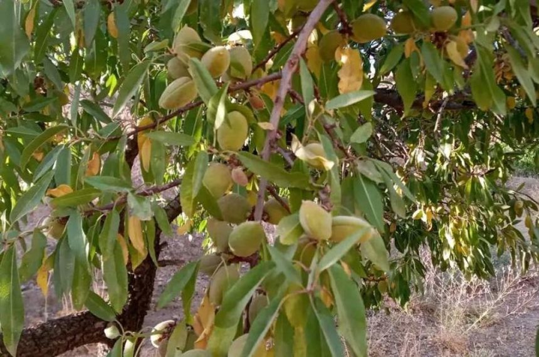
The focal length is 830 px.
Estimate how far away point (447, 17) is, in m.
0.898
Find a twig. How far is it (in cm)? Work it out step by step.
Location: (200, 102)
Edges: (109, 138), (279, 72)
Span in the image = √((279 − 109)² + (138 − 72)²) = 182 px
Physical span ≈ 17.3 cm
Depth = focal length × physical span / span in the image = 830 × 17.3 / 182 = 78.9 cm
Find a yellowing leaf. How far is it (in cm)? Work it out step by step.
Location: (349, 69)
Edges: (348, 47), (350, 91)
Span in the image = √((350 − 348)² + (91 − 47)²) = 44 px
Physical span ≈ 4.5 cm
Depth = focal length × physical span / span in the image = 830 × 4.5 / 44 = 84.9 cm
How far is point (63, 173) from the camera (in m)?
0.886
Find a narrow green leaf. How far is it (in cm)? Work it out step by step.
Location: (274, 171)
Edges: (237, 156), (309, 186)
Span in the image = √((309 − 237)² + (186 − 156)²) = 78 px
Physical span ≈ 6.4 cm
Depth = focal length × physical span / span in the image = 830 × 6.4 / 78 = 68.1 cm
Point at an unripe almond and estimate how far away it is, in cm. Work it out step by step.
Location: (349, 228)
Edges: (331, 227), (371, 228)
Span in the image = √((371 − 331)² + (228 − 227)²) = 40 px
Physical span ≈ 3.1 cm
Depth = focal length × physical span / span in the image = 830 × 3.1 / 40 = 64.3 cm
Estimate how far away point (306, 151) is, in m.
0.686
